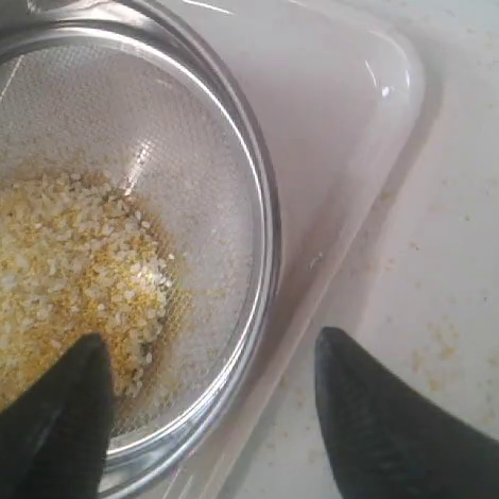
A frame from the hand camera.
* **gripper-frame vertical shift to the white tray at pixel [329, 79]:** 6 cm up
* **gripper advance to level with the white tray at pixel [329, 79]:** 13 cm
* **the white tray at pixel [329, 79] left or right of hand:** right
